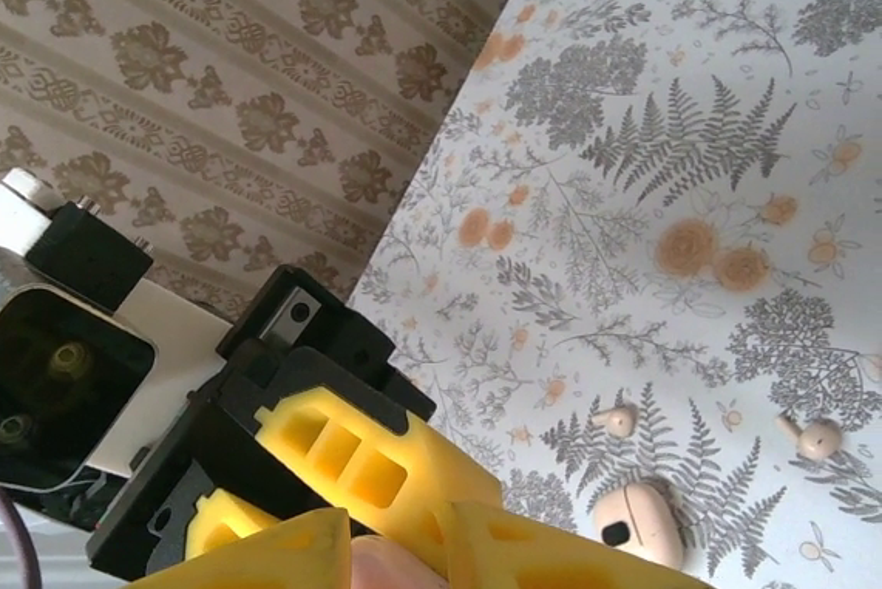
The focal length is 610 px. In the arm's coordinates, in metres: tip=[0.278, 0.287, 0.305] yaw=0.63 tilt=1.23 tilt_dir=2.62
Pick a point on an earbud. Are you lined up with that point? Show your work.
Earbud: pixel (817, 439)
Spot straight below the gripper: right of the picture
Offset right in the picture ~ -0.006 m
Offset up in the picture ~ 0.086 m
Picture right, in the arm's axes = (cos(yaw), sin(yaw)) = (cos(0.63), sin(0.63)) = (0.808, 0.589)
Picture up, in the arm's axes = (-sin(yaw), cos(yaw)) = (-0.589, 0.808)
Move = offset right * picture right + offset up * picture up = -0.006 * (0.808, 0.589) + 0.086 * (-0.589, 0.808) = (-0.056, 0.066) m
New position = tip + move = (0.278, 0.287) + (-0.056, 0.066) = (0.222, 0.353) m
Distance to move = sqrt((-0.056)**2 + 0.066**2) = 0.087 m
Lined up (within 0.02 m)? 0.087 >= 0.02, so no
